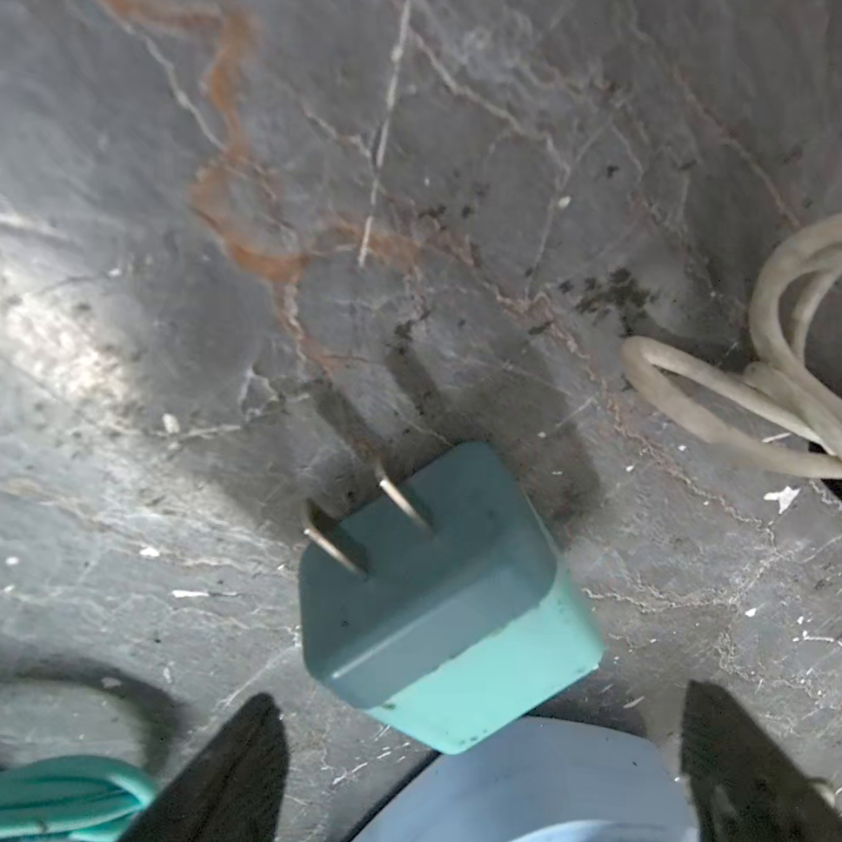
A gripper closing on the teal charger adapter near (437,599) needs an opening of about 4 centimeters.
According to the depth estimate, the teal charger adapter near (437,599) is 9 centimeters from the camera.
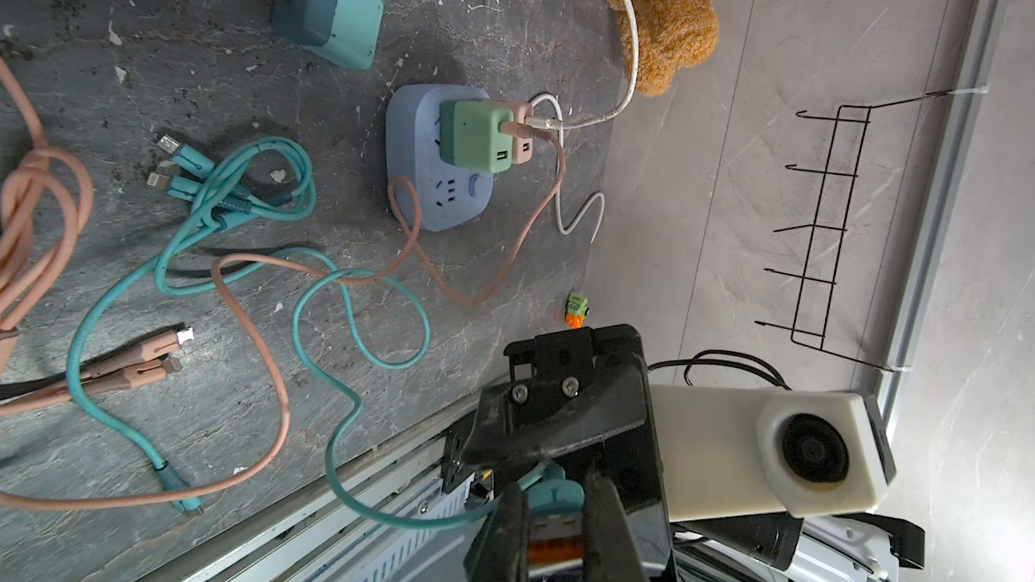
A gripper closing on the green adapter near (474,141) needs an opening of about 5 centimeters.
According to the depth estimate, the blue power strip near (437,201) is 32 centimeters from the camera.
